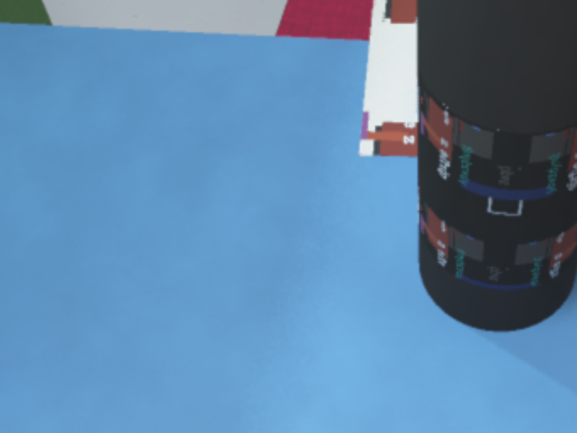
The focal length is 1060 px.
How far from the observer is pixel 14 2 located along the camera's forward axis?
962 mm

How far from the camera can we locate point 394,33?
0.597 metres

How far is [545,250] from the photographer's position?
43.1 cm

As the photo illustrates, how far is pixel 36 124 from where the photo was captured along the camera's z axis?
0.587 metres

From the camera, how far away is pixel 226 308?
511mm

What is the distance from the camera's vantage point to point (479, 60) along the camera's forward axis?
0.341m

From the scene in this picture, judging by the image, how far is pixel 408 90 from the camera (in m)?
0.573
